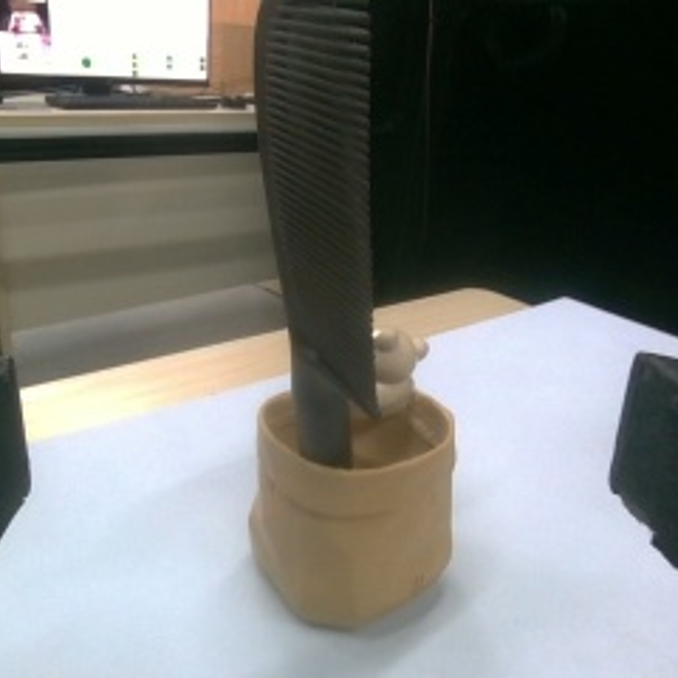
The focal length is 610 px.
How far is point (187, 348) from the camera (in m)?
1.767
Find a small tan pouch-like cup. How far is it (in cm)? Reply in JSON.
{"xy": [351, 526], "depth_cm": 21.1}
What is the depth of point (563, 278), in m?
1.184
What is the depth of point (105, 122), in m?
1.316
